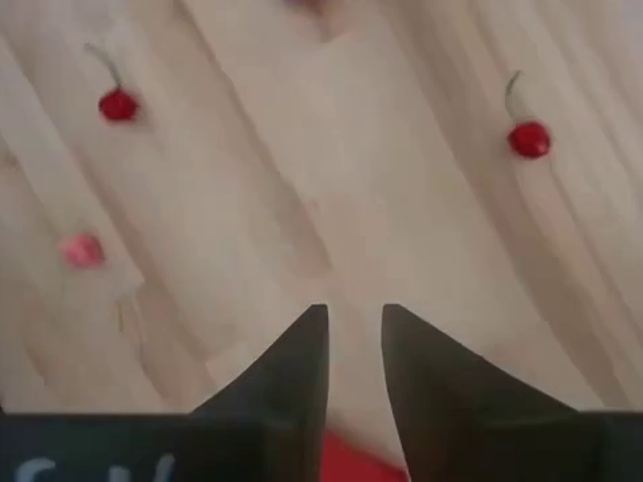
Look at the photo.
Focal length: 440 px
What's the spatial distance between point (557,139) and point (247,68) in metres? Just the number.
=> 0.217
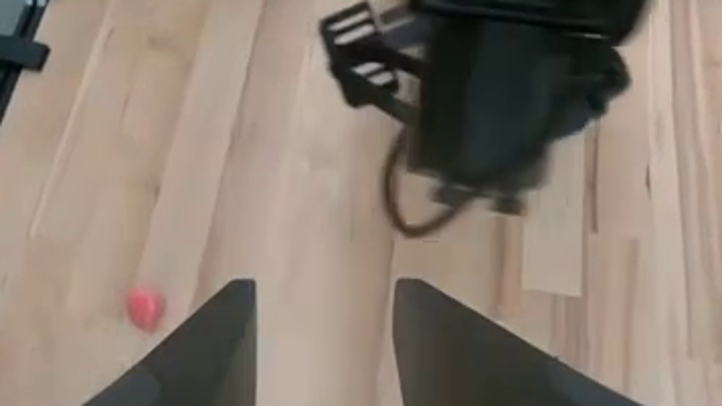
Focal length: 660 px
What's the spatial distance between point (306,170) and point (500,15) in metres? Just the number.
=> 0.293
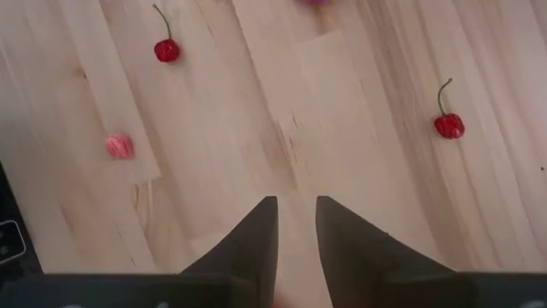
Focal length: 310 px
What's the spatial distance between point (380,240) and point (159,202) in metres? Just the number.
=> 0.315
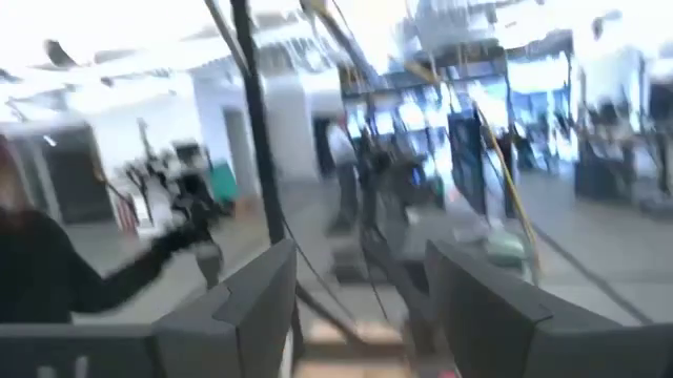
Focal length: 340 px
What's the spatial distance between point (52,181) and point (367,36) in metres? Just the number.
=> 4.221
